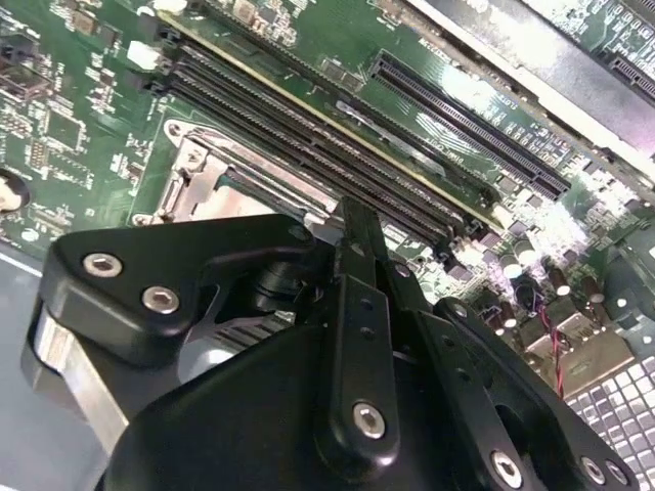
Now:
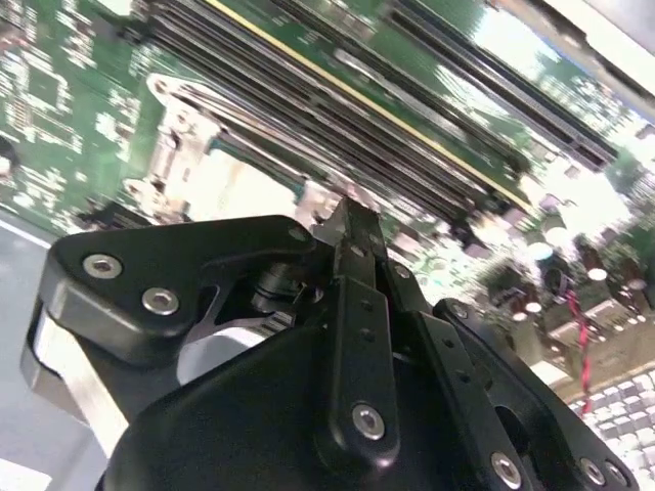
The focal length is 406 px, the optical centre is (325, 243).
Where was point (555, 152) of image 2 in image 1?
[520, 185]
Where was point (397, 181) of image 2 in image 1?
[386, 212]
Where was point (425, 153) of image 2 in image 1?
[410, 187]
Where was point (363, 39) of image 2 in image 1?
[356, 91]
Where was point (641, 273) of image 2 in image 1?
[599, 289]
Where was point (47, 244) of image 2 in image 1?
hidden
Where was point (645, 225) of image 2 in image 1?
[598, 246]
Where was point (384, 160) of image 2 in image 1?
[375, 193]
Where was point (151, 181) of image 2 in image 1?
[160, 215]
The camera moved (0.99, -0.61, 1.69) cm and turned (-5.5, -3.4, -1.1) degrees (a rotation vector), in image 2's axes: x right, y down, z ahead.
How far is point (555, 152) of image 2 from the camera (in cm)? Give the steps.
Match in image 1: (520, 185)
Lens distortion: small
Without the rotation = (520, 185) rotated by (5.5, 3.4, 1.1) degrees = (556, 146)
Parallax in y = 146 - 152 = -6 px, too small to triangulate
Depth ~ 14.5 cm
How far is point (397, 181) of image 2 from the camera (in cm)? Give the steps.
Match in image 1: (386, 212)
Lens distortion: small
Without the rotation = (386, 212) rotated by (5.5, 3.4, 1.1) degrees = (413, 173)
Parallax in x = 413 - 397 = 16 px
Pixels from centre = 413 - 325 = 88 px
Depth = (focal length * move right - pixels from centre * move ahead) / parallax = (406 * 0.99 - 88 * 1.69) / 16 = (401.94 - 148.72) / 16 = 253.22 / 16 = 15.8 cm
